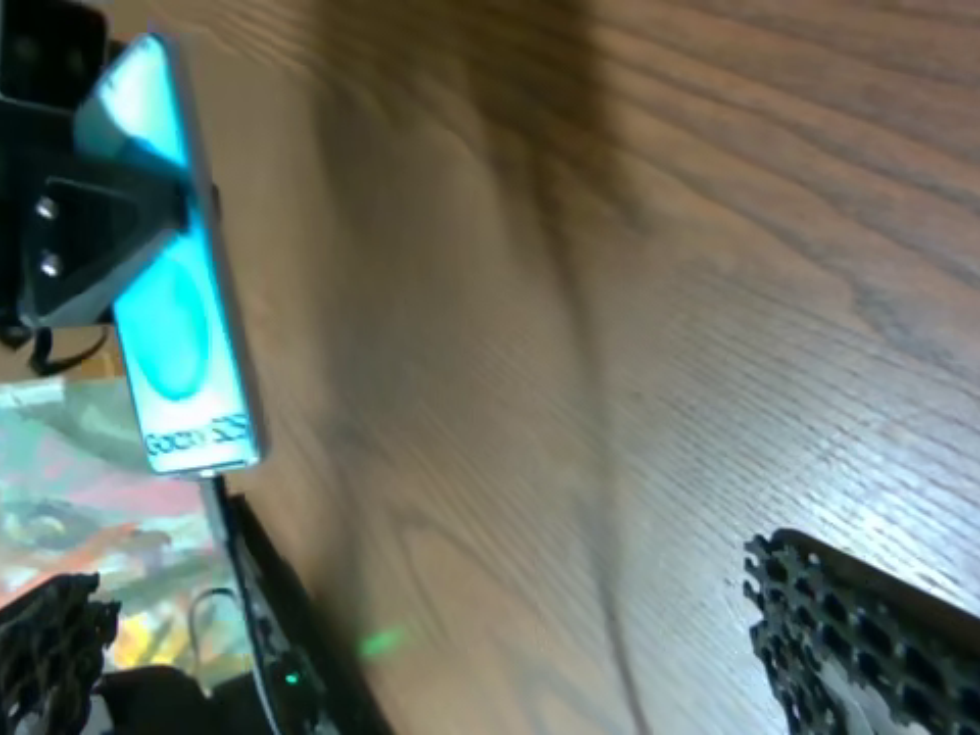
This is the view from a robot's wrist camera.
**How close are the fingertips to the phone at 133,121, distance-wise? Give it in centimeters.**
I'd put it at 19.2 cm.

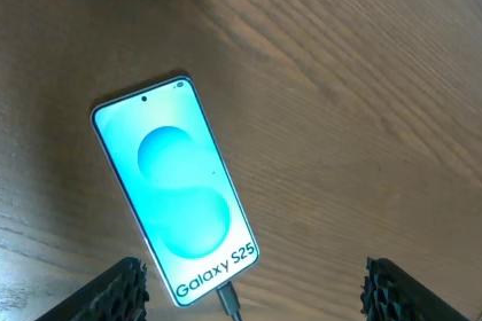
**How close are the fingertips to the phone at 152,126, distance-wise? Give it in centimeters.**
I'd put it at 16.3 cm.

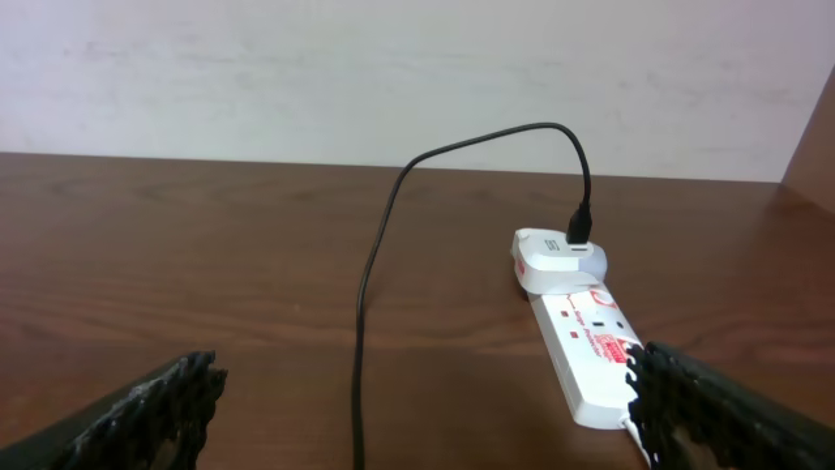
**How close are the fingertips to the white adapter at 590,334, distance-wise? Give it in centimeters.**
I'd put it at 25.3 cm.

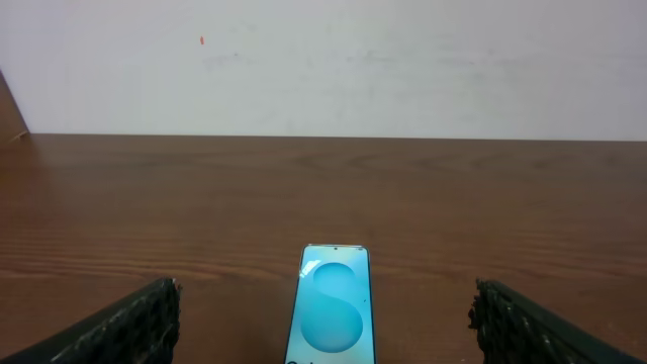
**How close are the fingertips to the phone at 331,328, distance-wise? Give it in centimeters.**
I'd put it at 19.0 cm.

